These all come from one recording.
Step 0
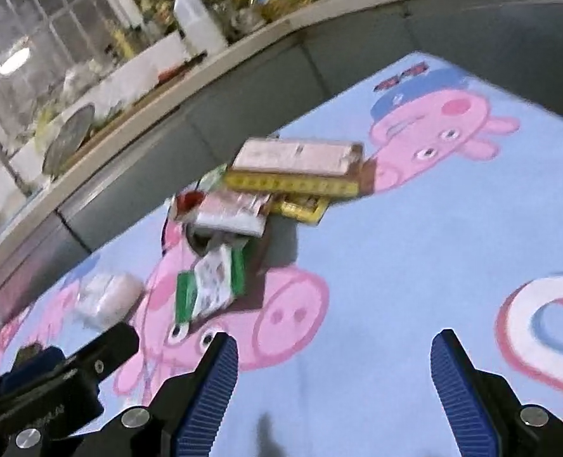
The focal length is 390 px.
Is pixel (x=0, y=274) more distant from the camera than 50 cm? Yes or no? yes
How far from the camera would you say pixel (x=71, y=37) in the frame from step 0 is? Estimated at 130 cm.
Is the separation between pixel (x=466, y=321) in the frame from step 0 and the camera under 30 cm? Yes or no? yes
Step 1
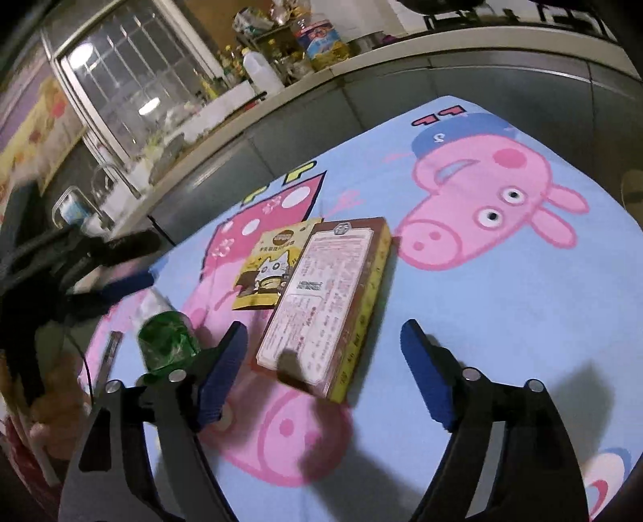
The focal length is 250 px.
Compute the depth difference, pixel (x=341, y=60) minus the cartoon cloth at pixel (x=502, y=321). Roughly 66 cm farther from the camera.
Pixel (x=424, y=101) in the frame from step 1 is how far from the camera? Roughly 48 cm.
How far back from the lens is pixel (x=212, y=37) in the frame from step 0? Pixel (x=212, y=37) in the frame from step 0 sits about 105 cm away.
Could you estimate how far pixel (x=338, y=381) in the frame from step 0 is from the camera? I'd estimate 22 cm.
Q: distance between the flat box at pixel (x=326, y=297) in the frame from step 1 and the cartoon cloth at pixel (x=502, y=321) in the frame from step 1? They're about 10 cm apart.
